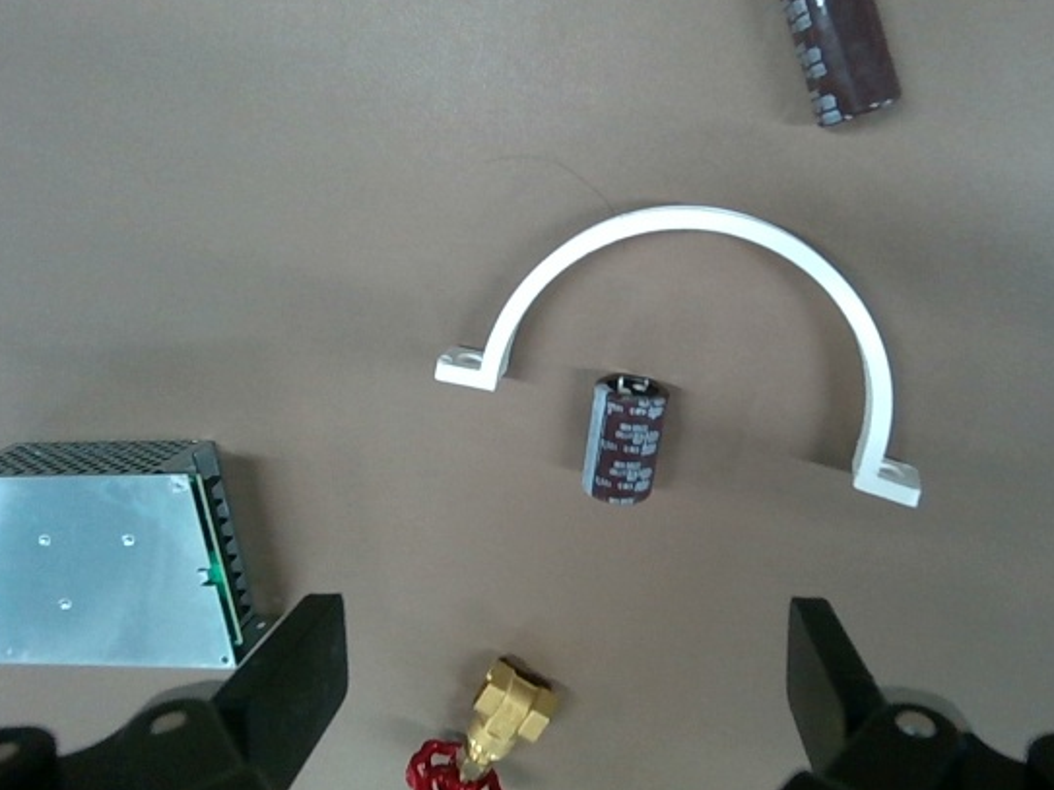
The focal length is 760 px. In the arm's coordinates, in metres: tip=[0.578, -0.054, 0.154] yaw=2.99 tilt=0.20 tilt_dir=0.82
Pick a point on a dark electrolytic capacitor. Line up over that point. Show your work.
Dark electrolytic capacitor: at (629, 437)
Spot straight below the gripper: (625, 427)
Gap right in the image ≈ 0.002 m
Gap up in the image ≈ -0.005 m
Image right, in the arm's axes = (cos(yaw), sin(yaw)) = (cos(2.99), sin(2.99)) = (-0.989, 0.151)
Image up, in the arm's axes = (-sin(yaw), cos(yaw)) = (-0.151, -0.989)
Move = gap right * image right + gap up * image up = 0.002 * (-0.989, 0.151) + (-0.005) * (-0.151, -0.989) = (-0.001, 0.005) m
Target = tip + move = (0.578, -0.054) + (-0.001, 0.005) = (0.577, -0.049) m
Length of the move = sqrt((-0.001)^2 + 0.005^2) = 0.005 m
Already lined up (within 0.02 m)? 0.005 < 0.02, so yes
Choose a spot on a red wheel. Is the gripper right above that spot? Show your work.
Red wheel: at (449, 783)
Spot straight below the gripper: (625, 427)
Gap right in the image ≈ -0.088 m
Gap up in the image ≈ -0.186 m
Image right, in the arm's axes = (cos(yaw), sin(yaw)) = (cos(2.99), sin(2.99)) = (-0.989, 0.151)
Image up, in the arm's axes = (-sin(yaw), cos(yaw)) = (-0.151, -0.989)
Move = gap right * image right + gap up * image up = -0.088 * (-0.989, 0.151) + (-0.186) * (-0.151, -0.989) = (0.115, 0.171) m
Target = tip + move = (0.578, -0.054) + (0.115, 0.171) = (0.693, 0.117) m
Length of the move = sqrt(0.115^2 + 0.171^2) = 0.206 m
Lined up (within 0.02 m)? 0.206 >= 0.02, so no
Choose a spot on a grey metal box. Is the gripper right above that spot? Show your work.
Grey metal box: at (103, 550)
Spot straight below the gripper: (625, 427)
Gap right in the image ≈ -0.233 m
Gap up in the image ≈ -0.063 m
Image right, in the arm's axes = (cos(yaw), sin(yaw)) = (cos(2.99), sin(2.99)) = (-0.989, 0.151)
Image up, in the arm's axes = (-sin(yaw), cos(yaw)) = (-0.151, -0.989)
Move = gap right * image right + gap up * image up = -0.233 * (-0.989, 0.151) + (-0.063) * (-0.151, -0.989) = (0.240, 0.027) m
Target = tip + move = (0.578, -0.054) + (0.240, 0.027) = (0.818, -0.027) m
Length of the move = sqrt(0.240^2 + 0.027^2) = 0.242 m
Lined up (within 0.02 m)? 0.242 >= 0.02, so no
